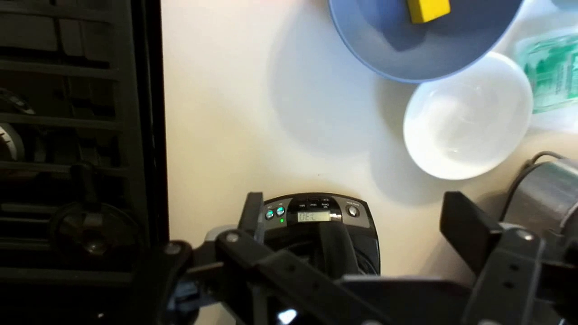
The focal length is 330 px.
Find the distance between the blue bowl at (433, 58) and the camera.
0.322 m
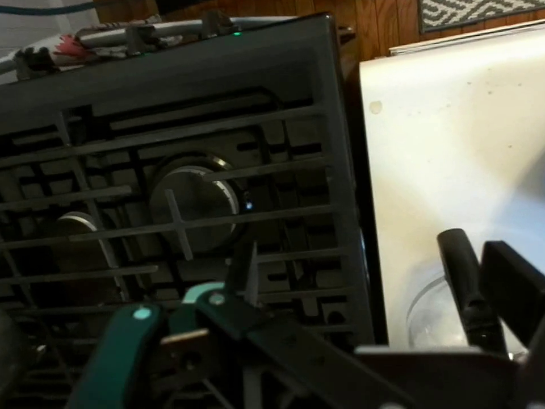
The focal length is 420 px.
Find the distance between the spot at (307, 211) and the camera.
0.432 m
